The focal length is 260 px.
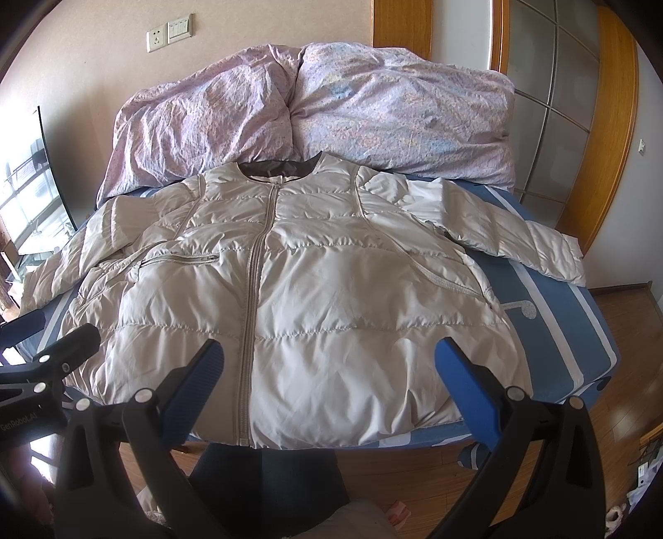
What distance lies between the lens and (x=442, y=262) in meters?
0.279

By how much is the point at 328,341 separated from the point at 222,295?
114mm

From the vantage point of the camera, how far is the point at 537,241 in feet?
1.147

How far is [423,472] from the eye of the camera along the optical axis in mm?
599

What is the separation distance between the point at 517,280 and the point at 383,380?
11.41 inches

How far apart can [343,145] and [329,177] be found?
10.8cm

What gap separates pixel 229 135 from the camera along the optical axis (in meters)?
0.484

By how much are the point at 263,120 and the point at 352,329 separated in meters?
0.503

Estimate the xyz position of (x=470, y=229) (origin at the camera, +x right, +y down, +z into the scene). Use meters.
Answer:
(0.213, -0.062, 0.342)

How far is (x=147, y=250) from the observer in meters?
0.278

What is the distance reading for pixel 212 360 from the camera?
9.8 centimetres

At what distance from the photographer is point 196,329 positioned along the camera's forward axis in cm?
20.5

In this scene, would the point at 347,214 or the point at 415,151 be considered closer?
the point at 347,214

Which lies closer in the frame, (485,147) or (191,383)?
(191,383)

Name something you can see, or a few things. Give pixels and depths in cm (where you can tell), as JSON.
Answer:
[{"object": "lilac duvet", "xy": [372, 104], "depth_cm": 47.7}, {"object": "zipper", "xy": [252, 315], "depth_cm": 23.2}, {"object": "blue striped bed", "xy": [580, 331]}]

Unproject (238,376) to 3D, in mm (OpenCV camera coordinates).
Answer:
(-77, 88, 190)

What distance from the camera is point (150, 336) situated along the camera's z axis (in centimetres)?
18.7

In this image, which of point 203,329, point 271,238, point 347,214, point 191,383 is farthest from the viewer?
point 347,214
